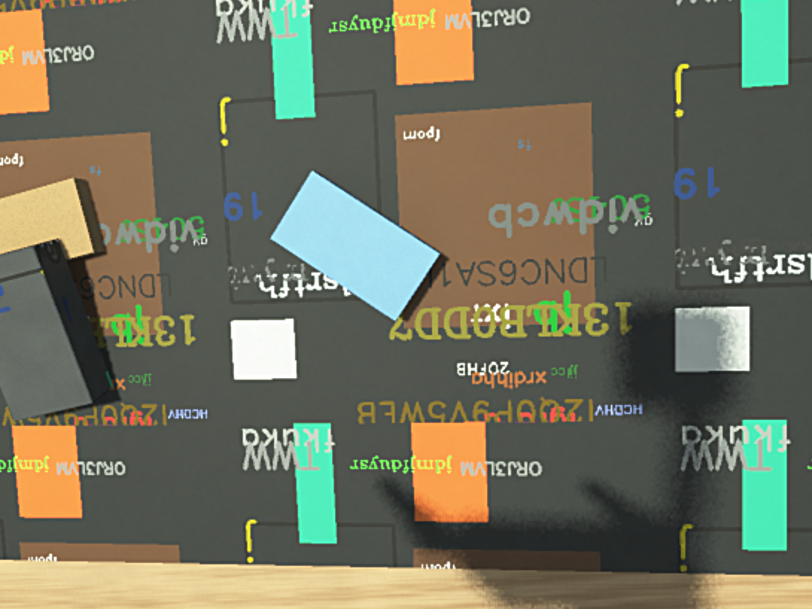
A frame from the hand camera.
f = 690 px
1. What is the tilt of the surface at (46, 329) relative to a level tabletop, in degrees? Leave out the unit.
9
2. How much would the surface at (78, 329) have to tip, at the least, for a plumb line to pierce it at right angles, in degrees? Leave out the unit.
90
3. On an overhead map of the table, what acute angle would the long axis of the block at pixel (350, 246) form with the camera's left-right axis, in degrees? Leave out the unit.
33
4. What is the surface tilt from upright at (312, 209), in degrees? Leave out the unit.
90
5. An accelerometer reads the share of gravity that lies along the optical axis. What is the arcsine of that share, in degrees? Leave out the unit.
82
